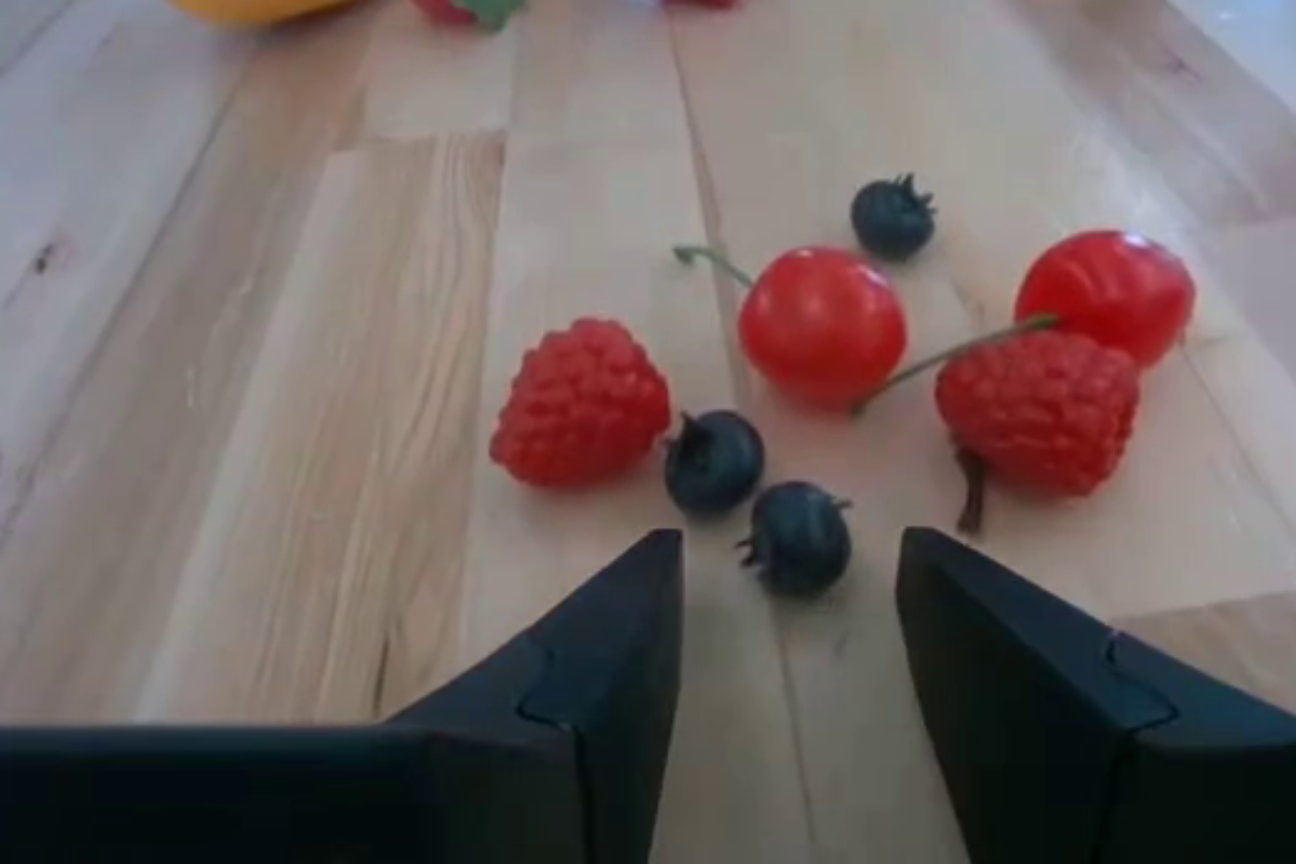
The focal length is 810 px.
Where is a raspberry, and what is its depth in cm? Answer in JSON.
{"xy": [587, 415], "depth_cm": 11.5}
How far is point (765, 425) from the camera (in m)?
0.131
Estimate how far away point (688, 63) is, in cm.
20.9
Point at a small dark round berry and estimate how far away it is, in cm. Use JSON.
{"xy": [713, 453], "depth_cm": 11.7}
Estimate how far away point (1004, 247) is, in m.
0.155
